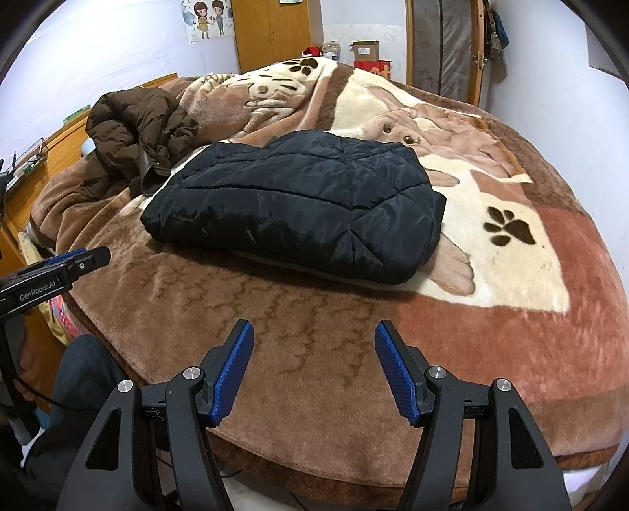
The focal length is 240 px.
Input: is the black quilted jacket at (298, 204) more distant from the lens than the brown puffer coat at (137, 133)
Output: nope
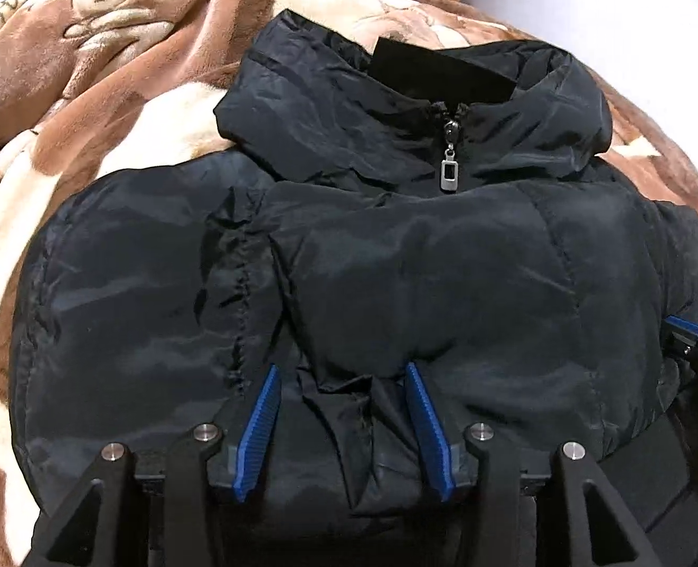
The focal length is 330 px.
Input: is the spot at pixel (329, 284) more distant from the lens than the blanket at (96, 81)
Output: nope
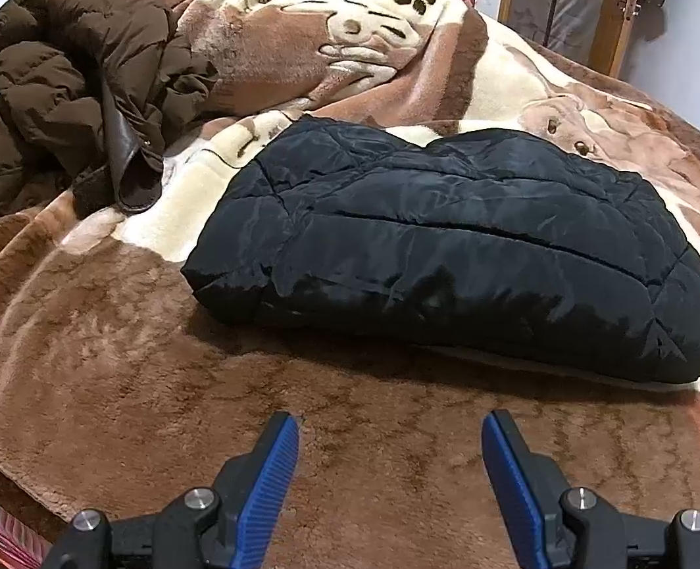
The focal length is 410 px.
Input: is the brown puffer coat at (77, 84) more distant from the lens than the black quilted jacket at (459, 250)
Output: yep
